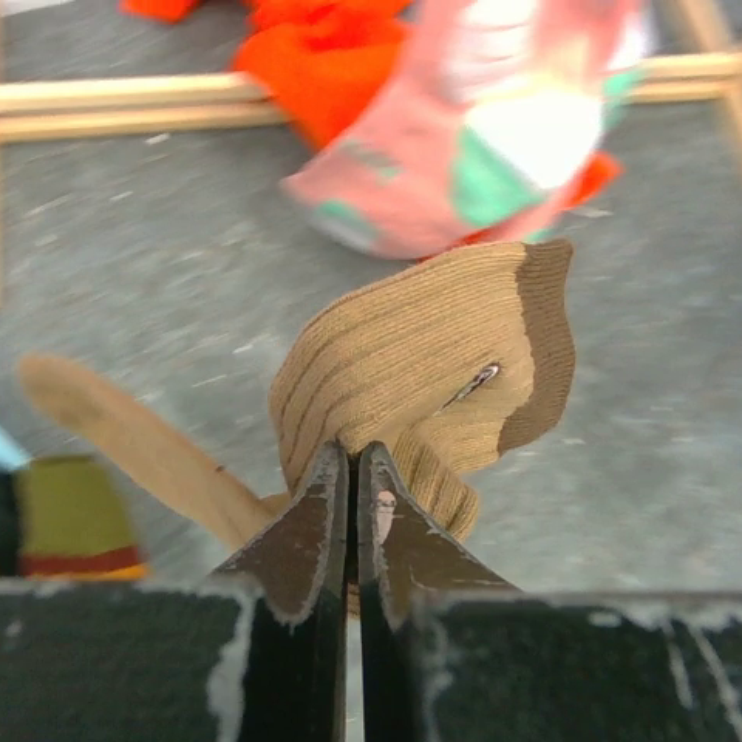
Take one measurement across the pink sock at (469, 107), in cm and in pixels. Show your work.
Actual size ≈ 9.8 cm
Edge pixels: (402, 55), (568, 184)
Size in the image = sqrt((568 - 402)^2 + (184 - 55)^2) = 210 px
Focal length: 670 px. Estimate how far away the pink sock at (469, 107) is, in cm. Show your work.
Distance = focal length * actual size / size in the image = 670 * 9.8 / 210 = 31.3 cm
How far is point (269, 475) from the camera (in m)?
0.416
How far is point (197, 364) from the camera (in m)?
0.434
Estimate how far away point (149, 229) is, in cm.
46.3
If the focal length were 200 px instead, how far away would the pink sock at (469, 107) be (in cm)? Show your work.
Distance = focal length * actual size / size in the image = 200 * 9.8 / 210 = 9.3 cm
